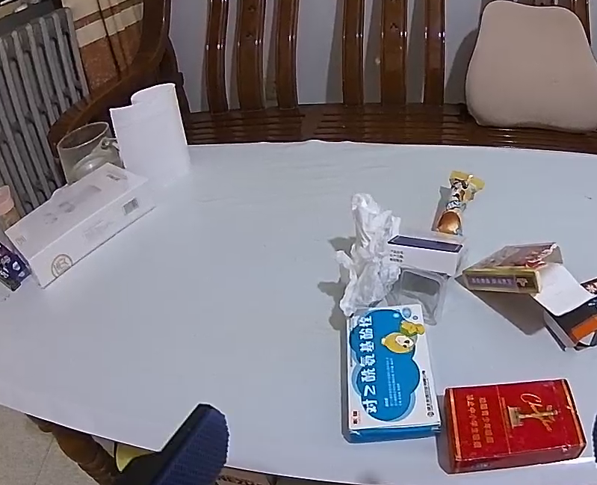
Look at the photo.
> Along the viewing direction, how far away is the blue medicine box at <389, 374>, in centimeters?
30.4 cm.
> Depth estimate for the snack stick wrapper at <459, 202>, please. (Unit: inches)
17.5 in.
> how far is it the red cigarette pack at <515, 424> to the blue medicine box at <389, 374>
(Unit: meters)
0.093 m.
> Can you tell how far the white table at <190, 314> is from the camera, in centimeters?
42.0 cm.
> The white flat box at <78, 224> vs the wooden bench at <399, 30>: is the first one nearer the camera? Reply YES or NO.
YES.
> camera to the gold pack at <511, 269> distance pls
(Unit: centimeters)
33.3 cm.
